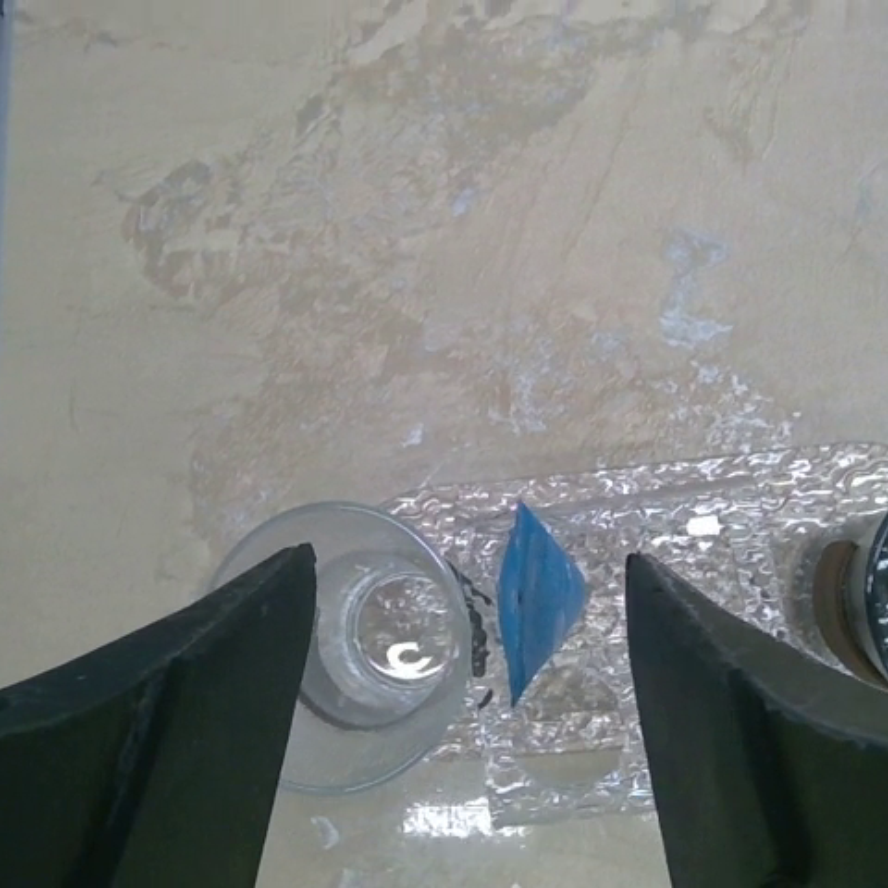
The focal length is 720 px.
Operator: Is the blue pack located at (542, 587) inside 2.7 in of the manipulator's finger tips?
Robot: Yep
